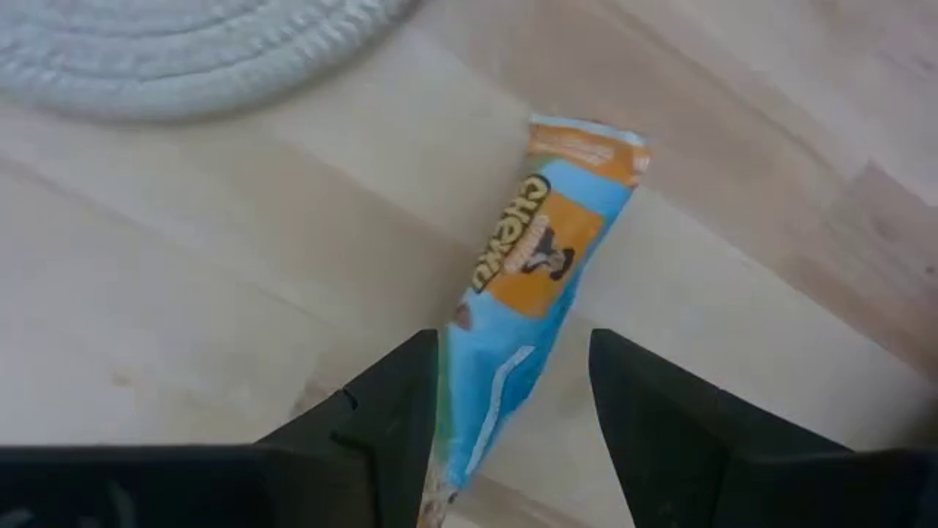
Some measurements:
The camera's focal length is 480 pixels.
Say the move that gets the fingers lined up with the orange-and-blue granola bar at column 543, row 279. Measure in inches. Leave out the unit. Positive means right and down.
[+0.3, -0.4]
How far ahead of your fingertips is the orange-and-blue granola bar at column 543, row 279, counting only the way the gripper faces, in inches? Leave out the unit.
0.6
